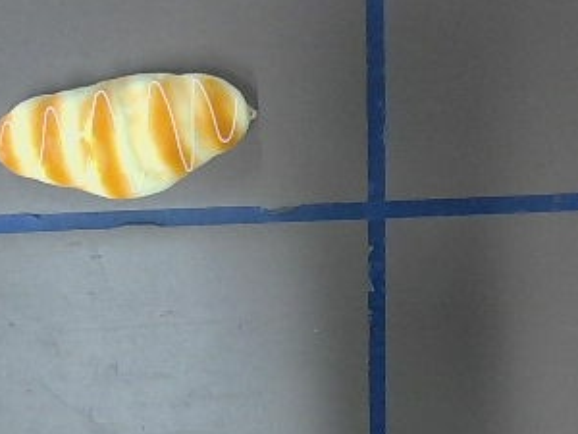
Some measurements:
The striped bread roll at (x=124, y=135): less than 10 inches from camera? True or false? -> false
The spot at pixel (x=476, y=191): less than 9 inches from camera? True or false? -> false
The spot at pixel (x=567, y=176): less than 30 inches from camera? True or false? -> true
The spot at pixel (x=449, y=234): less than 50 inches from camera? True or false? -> true
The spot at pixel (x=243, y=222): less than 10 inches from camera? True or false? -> false
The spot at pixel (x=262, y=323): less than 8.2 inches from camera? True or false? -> false
